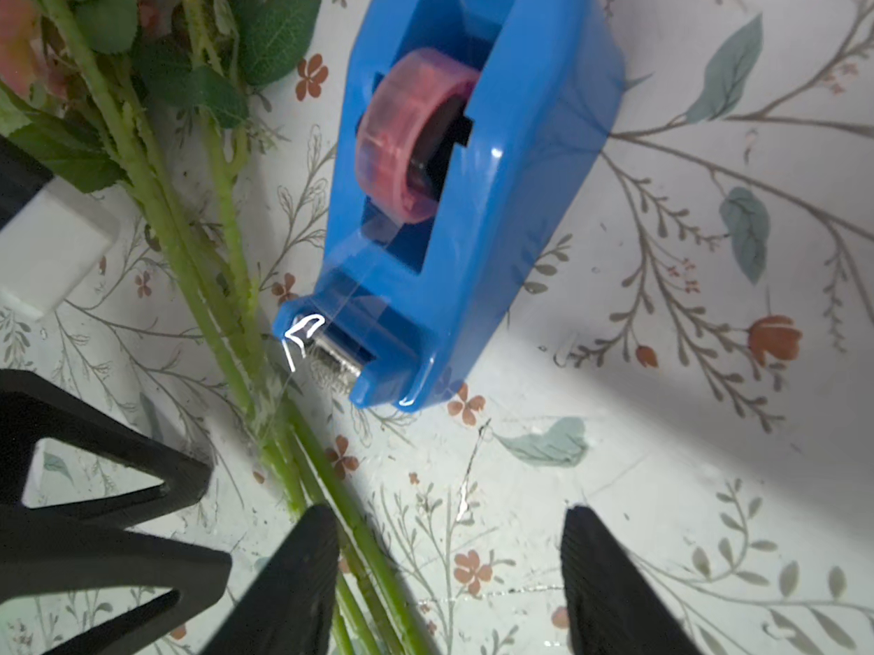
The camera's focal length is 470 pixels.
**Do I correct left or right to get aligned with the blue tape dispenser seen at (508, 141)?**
right

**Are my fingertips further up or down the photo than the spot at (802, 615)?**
Up.

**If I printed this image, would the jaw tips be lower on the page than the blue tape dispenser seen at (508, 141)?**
Yes.

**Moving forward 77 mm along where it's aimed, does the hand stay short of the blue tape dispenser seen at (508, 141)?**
No.

